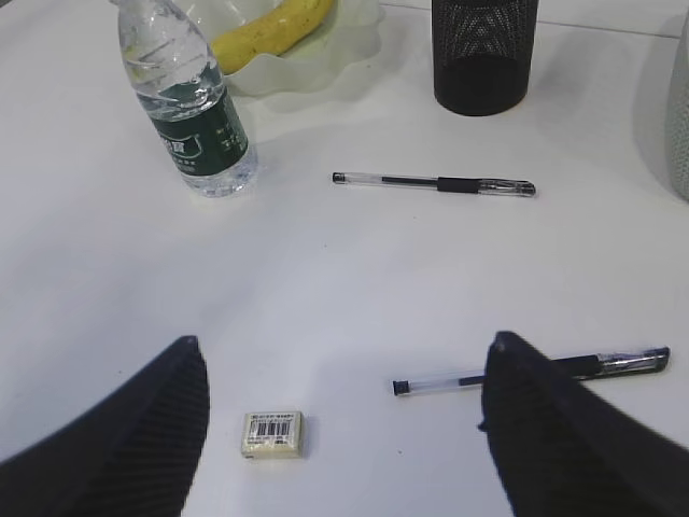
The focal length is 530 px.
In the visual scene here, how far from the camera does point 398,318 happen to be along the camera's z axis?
33.4 centimetres

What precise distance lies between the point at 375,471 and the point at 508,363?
20.3cm

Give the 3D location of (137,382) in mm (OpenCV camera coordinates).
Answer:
(-37, 26, 94)

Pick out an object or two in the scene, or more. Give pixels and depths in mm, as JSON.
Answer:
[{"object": "barcode sticker", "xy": [271, 434], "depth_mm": 287}]

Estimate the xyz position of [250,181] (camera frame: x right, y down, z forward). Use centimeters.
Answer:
(-8.0, -4.6, 43.7)

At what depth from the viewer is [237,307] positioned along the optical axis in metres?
0.359

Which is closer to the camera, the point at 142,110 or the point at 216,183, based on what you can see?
the point at 216,183

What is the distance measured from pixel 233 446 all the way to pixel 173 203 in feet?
0.703

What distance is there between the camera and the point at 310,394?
12.24 inches

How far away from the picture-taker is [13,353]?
0.365 m

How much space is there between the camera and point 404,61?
0.512 m

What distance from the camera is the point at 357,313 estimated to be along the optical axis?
1.117 feet

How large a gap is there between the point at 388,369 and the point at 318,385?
42mm

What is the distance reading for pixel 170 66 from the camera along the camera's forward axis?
350 mm

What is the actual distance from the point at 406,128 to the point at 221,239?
180 millimetres

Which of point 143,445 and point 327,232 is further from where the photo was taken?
point 327,232

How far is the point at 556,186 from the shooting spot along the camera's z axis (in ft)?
1.253

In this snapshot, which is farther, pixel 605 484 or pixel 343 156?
pixel 343 156
